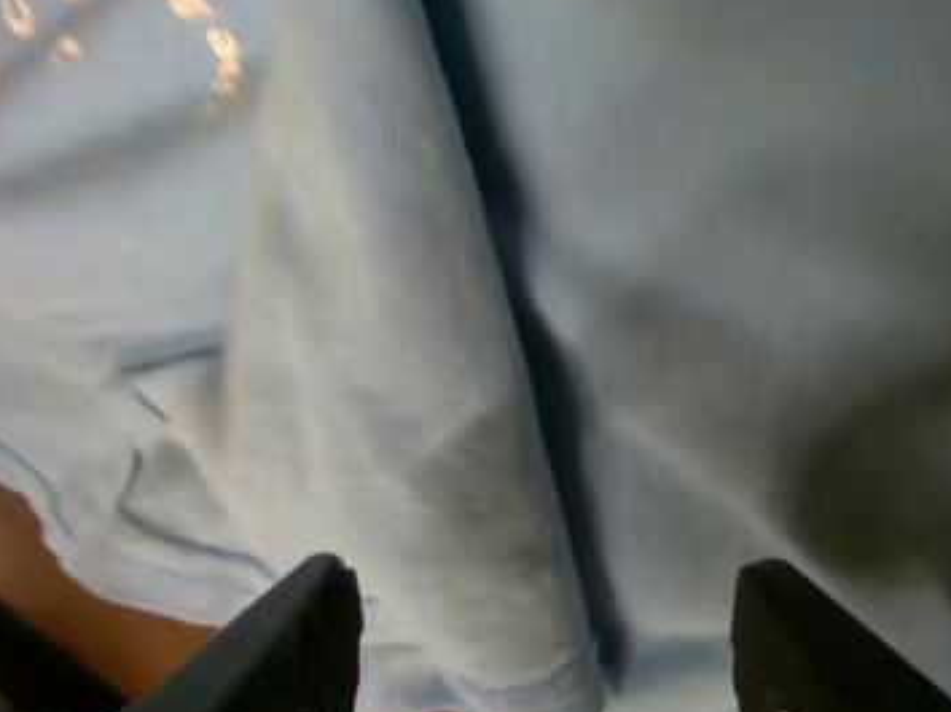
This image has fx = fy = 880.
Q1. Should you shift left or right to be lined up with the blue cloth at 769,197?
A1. right

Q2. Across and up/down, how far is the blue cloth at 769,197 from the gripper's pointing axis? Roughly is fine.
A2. right by 3 centimetres, then up by 4 centimetres

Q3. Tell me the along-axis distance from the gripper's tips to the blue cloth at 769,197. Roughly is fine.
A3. about 3 centimetres

